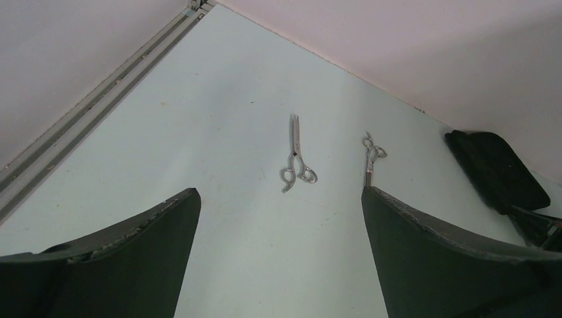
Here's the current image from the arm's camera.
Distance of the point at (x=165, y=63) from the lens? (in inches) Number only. 19.4
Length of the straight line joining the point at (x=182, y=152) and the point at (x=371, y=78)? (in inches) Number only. 20.1
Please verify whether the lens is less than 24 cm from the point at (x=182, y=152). No.
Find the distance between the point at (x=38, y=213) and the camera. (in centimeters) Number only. 30.5
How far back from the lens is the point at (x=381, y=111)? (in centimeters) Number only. 66.1
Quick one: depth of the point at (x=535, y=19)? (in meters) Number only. 0.546
